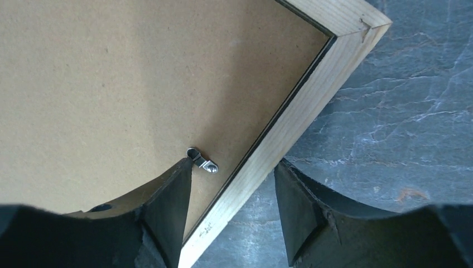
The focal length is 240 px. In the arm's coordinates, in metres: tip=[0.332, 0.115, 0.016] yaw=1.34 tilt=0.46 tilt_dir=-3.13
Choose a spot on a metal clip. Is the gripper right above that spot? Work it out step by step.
Metal clip: pixel (202, 163)
Going straight down, the gripper lands at: (232, 161)
Gap right in the picture ≈ -0.019 m
Gap up in the picture ≈ -0.002 m
Picture right, in the arm's axes = (cos(yaw), sin(yaw)) = (cos(1.34), sin(1.34)) = (0.229, 0.973)
Picture up, in the arm's axes = (-sin(yaw), cos(yaw)) = (-0.973, 0.229)
Move = gap right * picture right + gap up * picture up = -0.019 * (0.229, 0.973) + (-0.002) * (-0.973, 0.229) = (-0.002, -0.019) m
New position = tip + move = (0.332, 0.115) + (-0.002, -0.019) = (0.330, 0.096) m
Length of the move = sqrt((-0.002)^2 + (-0.019)^2) = 0.019 m
Lined up (within 0.02 m)? 0.019 < 0.02, so yes
